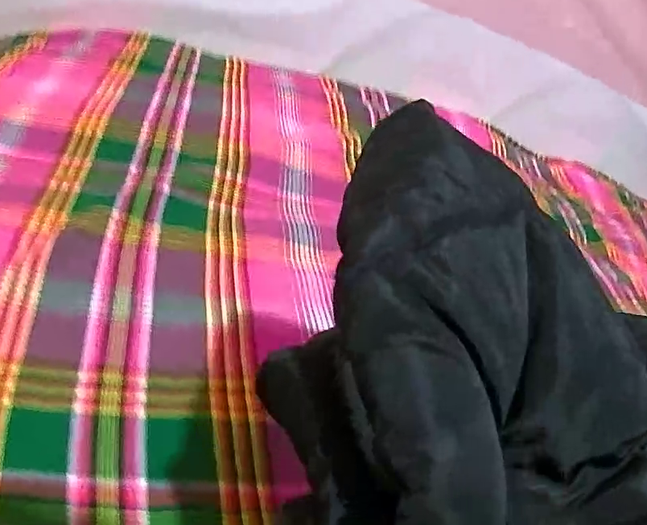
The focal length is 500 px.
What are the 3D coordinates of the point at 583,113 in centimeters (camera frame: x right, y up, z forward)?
(44.5, 27.8, 76.2)

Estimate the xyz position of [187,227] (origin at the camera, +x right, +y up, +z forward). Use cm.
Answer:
(-10.0, 2.7, 35.6)

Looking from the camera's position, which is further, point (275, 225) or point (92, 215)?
point (275, 225)

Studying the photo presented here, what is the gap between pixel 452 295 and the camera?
0.101 meters

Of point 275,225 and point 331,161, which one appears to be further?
point 331,161

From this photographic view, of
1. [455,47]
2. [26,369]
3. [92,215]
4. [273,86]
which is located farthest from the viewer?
[455,47]

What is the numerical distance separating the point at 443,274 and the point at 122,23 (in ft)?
2.176

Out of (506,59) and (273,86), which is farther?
(506,59)

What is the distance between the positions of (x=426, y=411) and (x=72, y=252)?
284 millimetres

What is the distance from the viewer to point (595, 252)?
59.6 centimetres

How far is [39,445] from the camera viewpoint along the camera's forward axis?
0.195 m

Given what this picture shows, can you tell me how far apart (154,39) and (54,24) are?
16.2 centimetres

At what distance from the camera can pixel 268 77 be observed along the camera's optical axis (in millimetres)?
604

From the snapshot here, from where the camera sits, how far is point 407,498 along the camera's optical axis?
0.073m

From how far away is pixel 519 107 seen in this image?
29.49 inches

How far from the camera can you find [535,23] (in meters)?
0.653

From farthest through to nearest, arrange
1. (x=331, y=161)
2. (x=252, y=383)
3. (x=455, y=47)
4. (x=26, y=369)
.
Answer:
1. (x=455, y=47)
2. (x=331, y=161)
3. (x=252, y=383)
4. (x=26, y=369)

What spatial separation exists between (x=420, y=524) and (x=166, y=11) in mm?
691

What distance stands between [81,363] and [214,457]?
0.088m

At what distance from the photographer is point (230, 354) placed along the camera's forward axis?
28.3 centimetres

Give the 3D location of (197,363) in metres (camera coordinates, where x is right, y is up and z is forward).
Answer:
(-0.072, -0.055, 0.270)

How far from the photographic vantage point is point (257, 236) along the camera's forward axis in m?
0.376

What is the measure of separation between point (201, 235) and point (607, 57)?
72.9 centimetres
